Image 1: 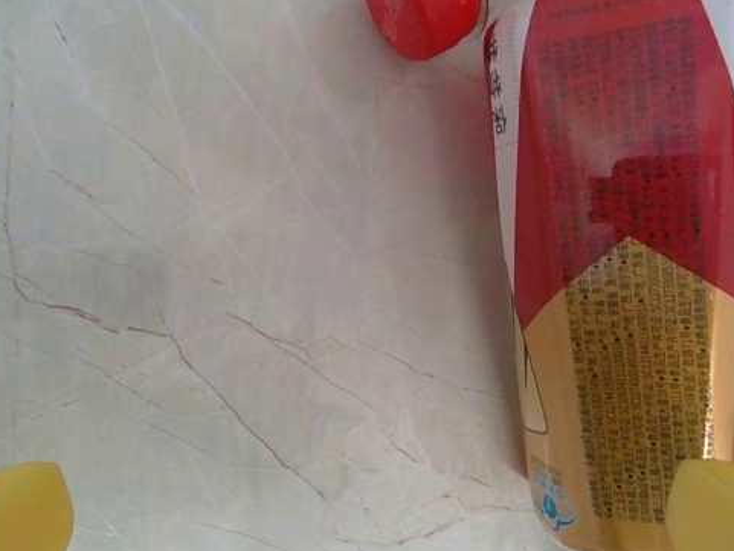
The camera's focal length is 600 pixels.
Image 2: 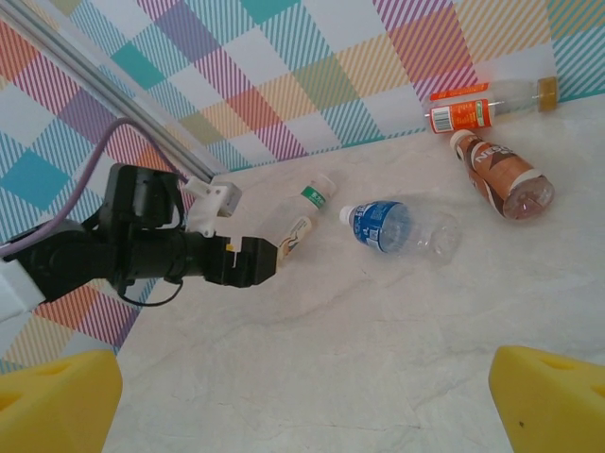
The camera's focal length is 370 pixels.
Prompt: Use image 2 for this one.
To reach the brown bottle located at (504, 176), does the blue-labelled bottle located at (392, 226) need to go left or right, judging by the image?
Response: Right

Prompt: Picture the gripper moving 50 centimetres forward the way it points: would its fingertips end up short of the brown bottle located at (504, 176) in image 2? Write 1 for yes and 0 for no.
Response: 0

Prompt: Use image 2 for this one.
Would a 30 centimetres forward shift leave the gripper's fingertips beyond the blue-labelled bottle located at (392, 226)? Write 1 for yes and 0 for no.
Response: 0

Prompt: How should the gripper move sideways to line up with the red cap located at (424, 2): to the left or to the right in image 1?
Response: Right

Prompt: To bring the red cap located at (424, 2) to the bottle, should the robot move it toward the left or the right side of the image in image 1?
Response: Right

